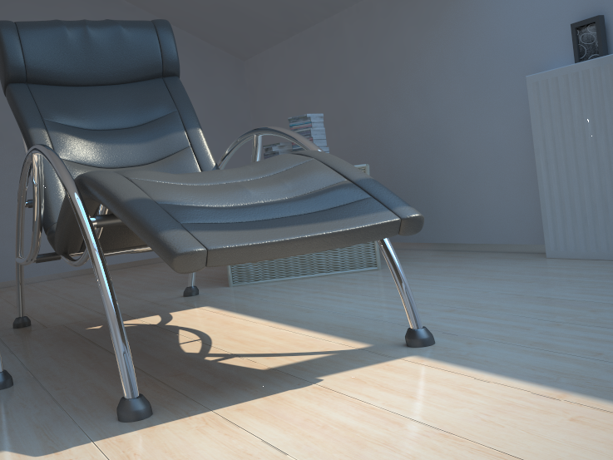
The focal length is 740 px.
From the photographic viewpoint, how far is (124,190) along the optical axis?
5.55 feet

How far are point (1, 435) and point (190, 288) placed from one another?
6.15 ft

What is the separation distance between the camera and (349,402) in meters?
1.50

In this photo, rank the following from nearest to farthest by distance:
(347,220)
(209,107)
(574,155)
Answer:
(347,220)
(574,155)
(209,107)

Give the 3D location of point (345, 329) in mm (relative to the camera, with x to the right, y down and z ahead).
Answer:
(117, 299, 2231)

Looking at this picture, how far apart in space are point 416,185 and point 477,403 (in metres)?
2.87

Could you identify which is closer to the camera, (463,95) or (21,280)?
(21,280)

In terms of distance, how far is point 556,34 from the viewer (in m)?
3.21

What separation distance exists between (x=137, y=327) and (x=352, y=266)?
122 cm

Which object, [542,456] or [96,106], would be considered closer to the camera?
[542,456]

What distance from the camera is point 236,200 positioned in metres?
1.79

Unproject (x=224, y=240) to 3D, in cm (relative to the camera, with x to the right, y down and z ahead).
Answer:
(-17, 2, 151)

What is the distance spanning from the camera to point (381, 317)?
2.36 meters

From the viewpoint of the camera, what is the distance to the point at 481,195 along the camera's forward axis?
3758mm

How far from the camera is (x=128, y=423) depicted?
5.00 feet

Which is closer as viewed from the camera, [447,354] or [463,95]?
[447,354]

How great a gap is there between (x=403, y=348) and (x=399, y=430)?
24.2 inches

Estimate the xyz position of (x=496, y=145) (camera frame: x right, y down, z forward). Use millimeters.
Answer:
(923, -413, 3613)

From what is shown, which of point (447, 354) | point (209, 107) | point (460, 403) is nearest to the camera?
point (460, 403)

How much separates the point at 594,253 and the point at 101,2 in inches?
156

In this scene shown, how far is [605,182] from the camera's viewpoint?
2957 mm

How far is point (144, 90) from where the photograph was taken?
3.02 meters

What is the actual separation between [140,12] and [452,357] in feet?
14.8
